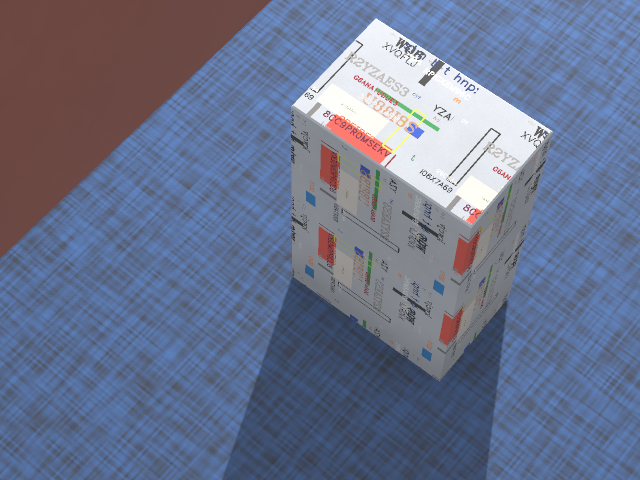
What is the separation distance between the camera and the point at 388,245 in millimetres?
705

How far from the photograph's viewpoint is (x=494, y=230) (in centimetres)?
68.0

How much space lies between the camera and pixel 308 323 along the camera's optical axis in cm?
79.7

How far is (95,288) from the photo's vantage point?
805 millimetres

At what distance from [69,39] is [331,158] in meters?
0.373

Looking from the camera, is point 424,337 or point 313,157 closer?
point 313,157

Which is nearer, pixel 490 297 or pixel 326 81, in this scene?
pixel 326 81

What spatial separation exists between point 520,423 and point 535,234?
0.109m

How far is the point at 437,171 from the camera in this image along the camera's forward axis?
65.2cm

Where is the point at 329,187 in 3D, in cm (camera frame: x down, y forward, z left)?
(-2.4, 70.1, -0.4)

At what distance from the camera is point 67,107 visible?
1049 millimetres

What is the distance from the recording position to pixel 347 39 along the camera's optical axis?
88.3 cm

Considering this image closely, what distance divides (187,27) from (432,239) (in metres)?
0.499

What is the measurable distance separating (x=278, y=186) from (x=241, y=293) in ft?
0.221

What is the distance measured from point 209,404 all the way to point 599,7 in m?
0.331

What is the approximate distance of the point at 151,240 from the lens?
819 millimetres

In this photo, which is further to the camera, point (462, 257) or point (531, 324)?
point (531, 324)

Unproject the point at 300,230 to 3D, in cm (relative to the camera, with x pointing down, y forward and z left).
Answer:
(-0.5, 75.8, 1.0)

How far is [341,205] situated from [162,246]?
146 mm

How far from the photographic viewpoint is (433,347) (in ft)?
2.478

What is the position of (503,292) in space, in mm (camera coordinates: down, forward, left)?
(27, 785, -93)
